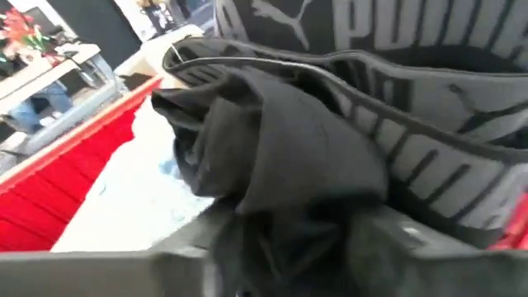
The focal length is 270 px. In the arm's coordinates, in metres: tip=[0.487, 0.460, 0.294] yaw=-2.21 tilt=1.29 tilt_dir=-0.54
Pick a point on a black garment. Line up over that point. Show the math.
Black garment: at (288, 165)
Where the gripper would land: (291, 197)
Gap right in the picture ~ 0.007 m
Gap up in the picture ~ -0.016 m (measured parallel to the ground, though from here the point appears above the landing spot)
Picture right, in the arm's axes = (cos(yaw), sin(yaw)) = (cos(-2.21), sin(-2.21)) = (-0.597, -0.803)
Picture up, in the arm's axes = (-sin(yaw), cos(yaw)) = (0.803, -0.597)
Move = gap right * picture right + gap up * picture up = 0.007 * (-0.597, -0.803) + (-0.016) * (0.803, -0.597) = (-0.017, 0.004) m
Target = tip + move = (0.487, 0.460) + (-0.017, 0.004) = (0.470, 0.464) m
Length of the move = sqrt((-0.017)**2 + 0.004**2) = 0.017 m
Lined up before the move (within 0.02 m)? 0.017 < 0.02, so yes
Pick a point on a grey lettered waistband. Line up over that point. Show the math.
Grey lettered waistband: at (429, 165)
Where the gripper would land: (291, 197)
Gap right in the picture ~ 0.046 m
Gap up in the picture ~ -0.015 m (measured parallel to the ground, though from here the point appears above the landing spot)
Picture right, in the arm's axes = (cos(yaw), sin(yaw)) = (cos(-2.21), sin(-2.21)) = (-0.597, -0.803)
Picture up, in the arm's axes = (-sin(yaw), cos(yaw)) = (0.803, -0.597)
Move = gap right * picture right + gap up * picture up = 0.046 * (-0.597, -0.803) + (-0.015) * (0.803, -0.597) = (-0.040, -0.028) m
Target = tip + move = (0.487, 0.460) + (-0.040, -0.028) = (0.447, 0.432) m
Length of the move = sqrt((-0.040)**2 + (-0.028)**2) = 0.049 m
Lined up before the move (within 0.02 m)? 0.049 >= 0.02, so no
